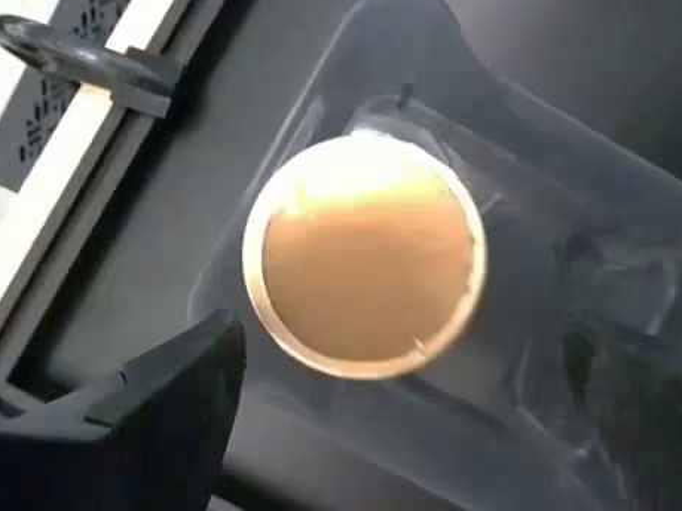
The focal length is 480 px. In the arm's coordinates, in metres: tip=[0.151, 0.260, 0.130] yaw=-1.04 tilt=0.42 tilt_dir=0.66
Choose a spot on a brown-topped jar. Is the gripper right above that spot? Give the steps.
Brown-topped jar: at (366, 256)
Going straight down, the gripper lands at: (401, 329)
Error right in the picture ≈ -0.008 m
Error up in the picture ≈ 0.018 m
Picture right, in the arm's axes = (cos(yaw), sin(yaw)) = (cos(-1.04), sin(-1.04)) = (0.506, -0.862)
Picture up, in the arm's axes = (-sin(yaw), cos(yaw)) = (0.862, 0.506)
Move = error right × picture right + error up × picture up = -0.008 × (0.506, -0.862) + 0.018 × (0.862, 0.506) = (0.011, 0.016) m
Goal = tip + move = (0.151, 0.260) + (0.011, 0.016) = (0.162, 0.276) m
Distance to move = √(0.011² + 0.016²) = 0.019 m
Lined up (within 0.02 m)? 0.019 < 0.02, so yes
